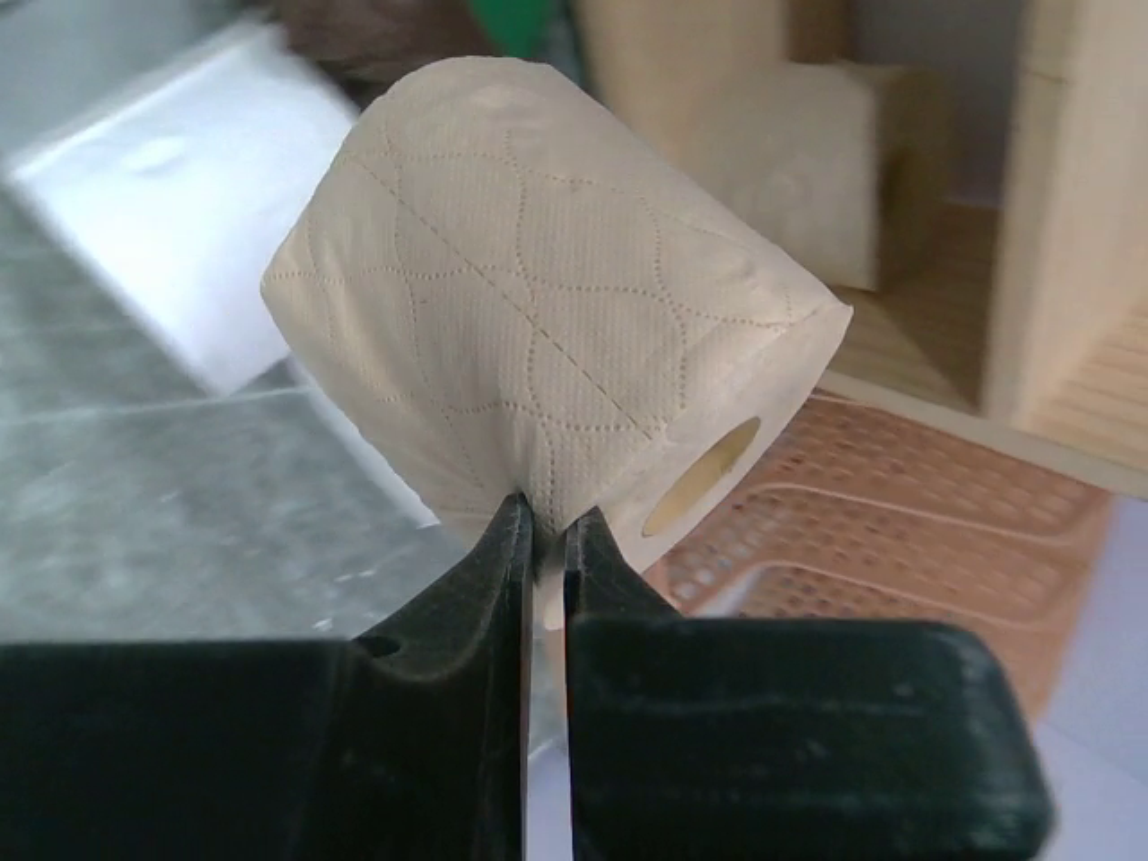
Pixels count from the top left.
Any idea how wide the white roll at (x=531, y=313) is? 4.9 inches
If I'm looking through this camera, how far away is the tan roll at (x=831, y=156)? 13.8 inches
